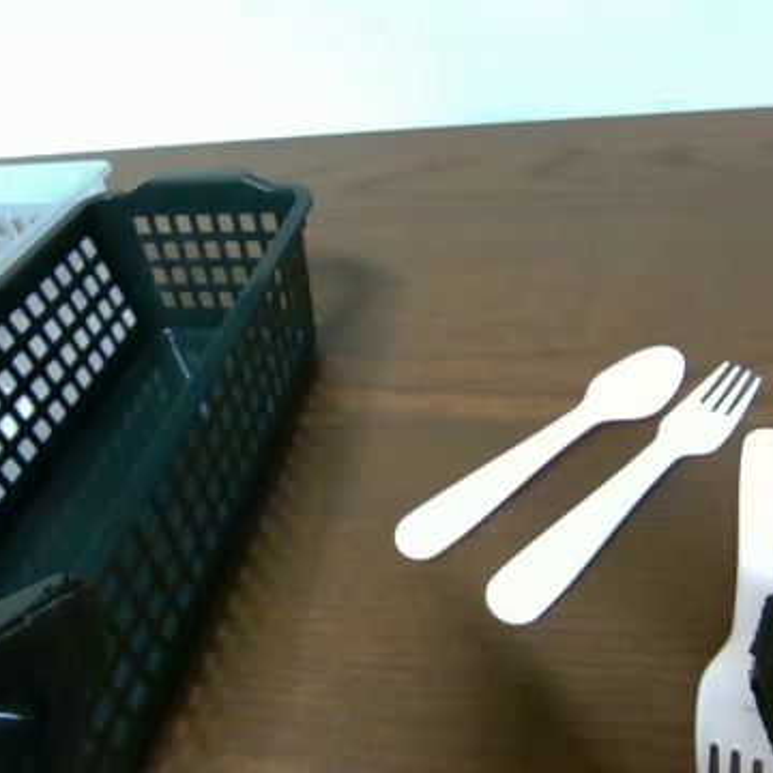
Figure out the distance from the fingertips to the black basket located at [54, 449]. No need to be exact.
12 in
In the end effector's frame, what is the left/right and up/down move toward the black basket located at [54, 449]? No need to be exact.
7 in to the left / 4 in down
